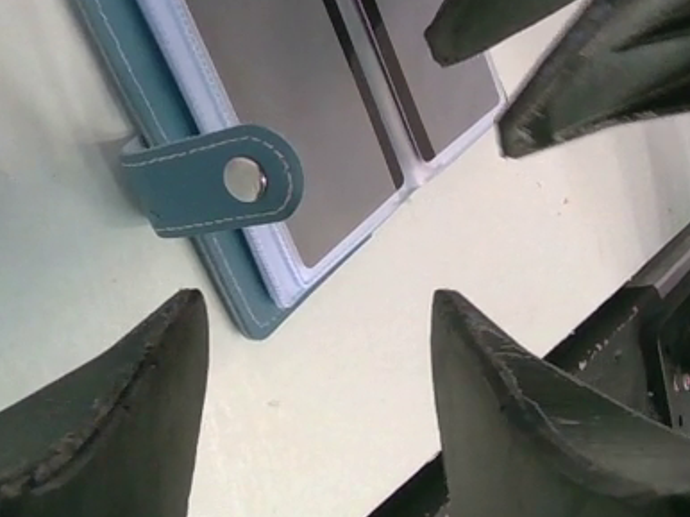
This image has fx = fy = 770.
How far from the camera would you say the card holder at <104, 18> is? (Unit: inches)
Looks like 6.9 in.
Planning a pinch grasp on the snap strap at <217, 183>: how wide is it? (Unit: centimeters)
Roughly 2.2 cm.
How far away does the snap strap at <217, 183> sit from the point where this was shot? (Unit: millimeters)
It's roughly 162 mm from the lens.
